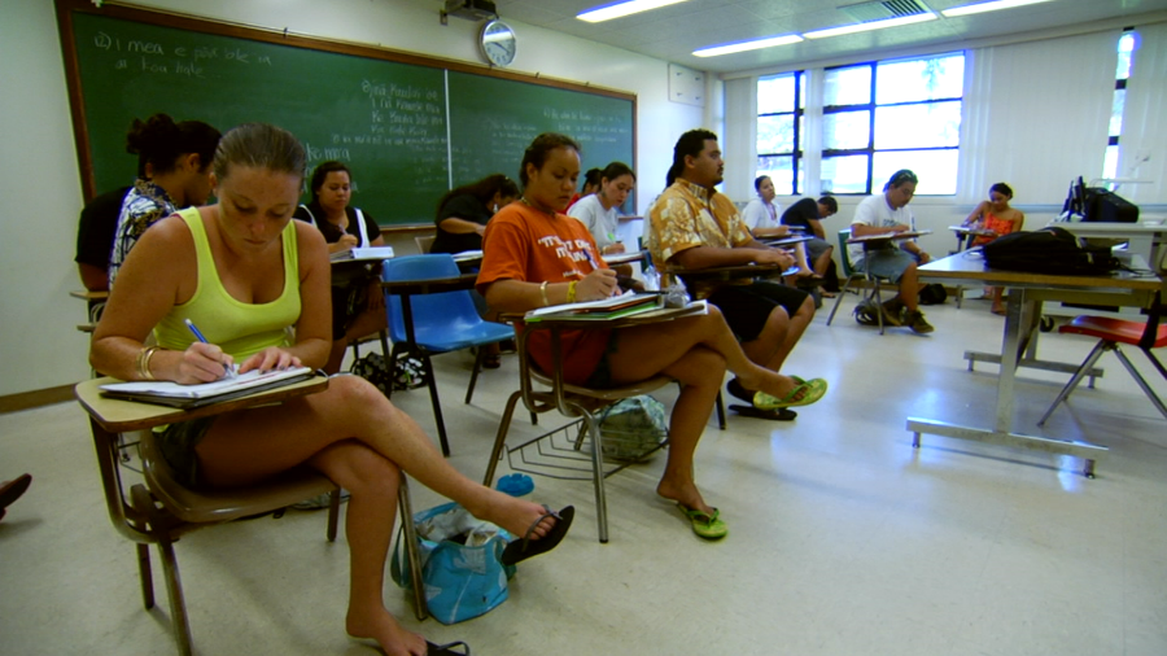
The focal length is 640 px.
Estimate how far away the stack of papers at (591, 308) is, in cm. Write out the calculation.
Endpoints: (526, 321), (660, 297)
True span ≈ 34.9 cm
Span in the image = √((660 - 526)² + (321 - 297)²) = 136 px
Distance = focal length · true span / span in the image = 640 · 34.9 / 136 = 164.2 cm
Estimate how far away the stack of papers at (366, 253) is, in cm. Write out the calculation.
Endpoints: (330, 256), (394, 252)
True span ≈ 26.3 cm
Span in the image = √((394 - 330)² + (256 - 252)²) = 64 px
Distance = focal length · true span / span in the image = 640 · 26.3 / 64 = 263.0 cm
